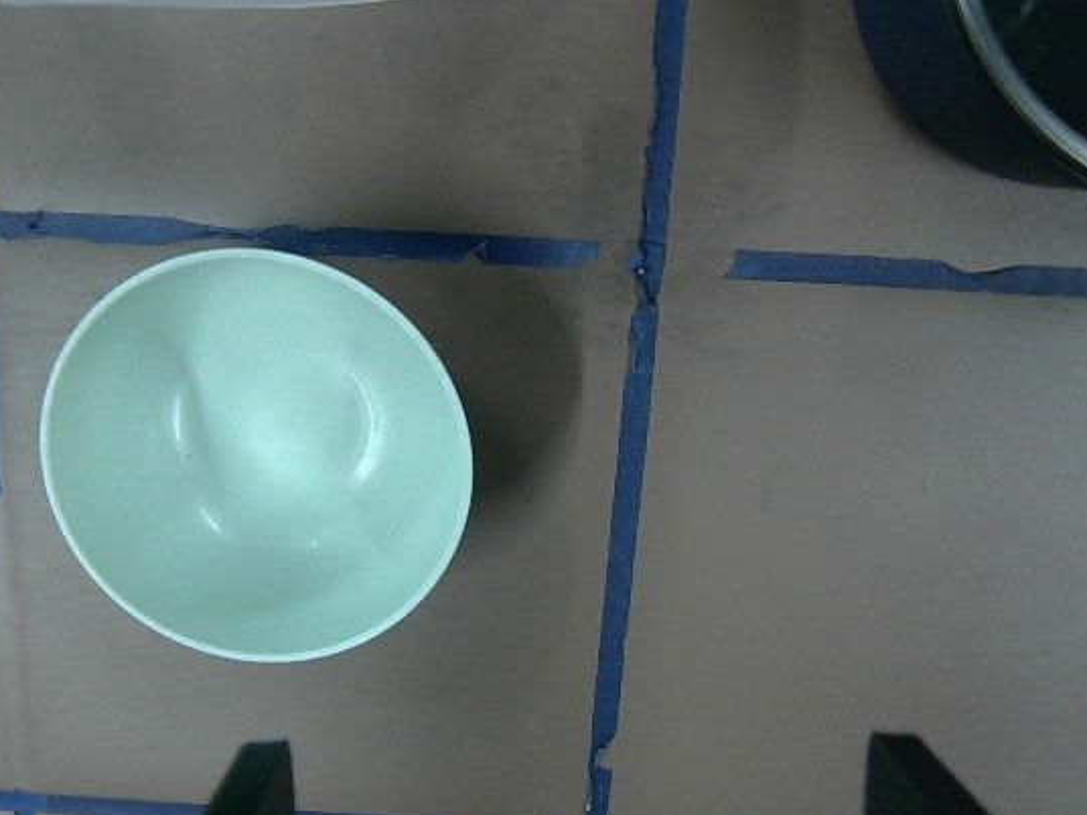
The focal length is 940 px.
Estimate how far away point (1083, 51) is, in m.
0.29
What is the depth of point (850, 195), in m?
0.32
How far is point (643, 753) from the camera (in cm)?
37.6
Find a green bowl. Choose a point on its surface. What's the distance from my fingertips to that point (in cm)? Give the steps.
Where the fingertips would meet: at (576, 767), depth ~ 16.0 cm
Green bowl: at (260, 461), depth ~ 34.6 cm
Ahead = object depth - fingertip depth = 34.6 - 16.0 = 18.6 cm
Right of the fingertips ~ -10.4 cm
Down from the fingertips ~ -4.3 cm
Distance = sqrt(ahead**2 + right**2 + down**2) = sqrt(18.6**2 + (-10.4)**2 + (-4.3)**2) = 21.7 cm
